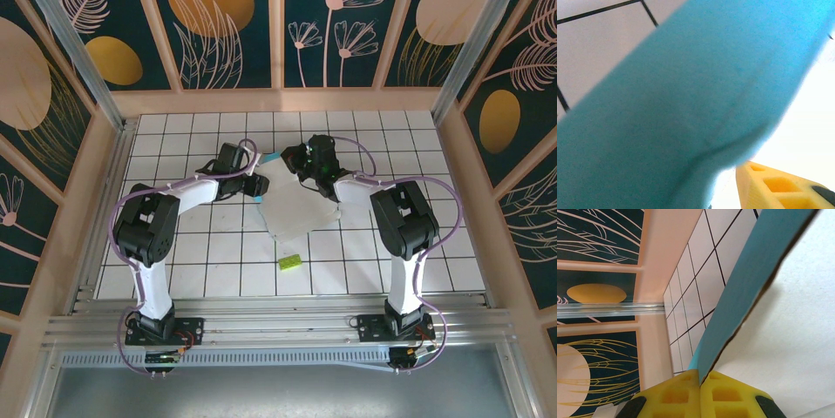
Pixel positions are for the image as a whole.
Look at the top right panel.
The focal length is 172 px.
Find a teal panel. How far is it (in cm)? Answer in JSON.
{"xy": [688, 108], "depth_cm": 13.9}
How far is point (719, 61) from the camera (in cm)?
15.9
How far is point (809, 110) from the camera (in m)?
0.18
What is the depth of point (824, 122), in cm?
18.6
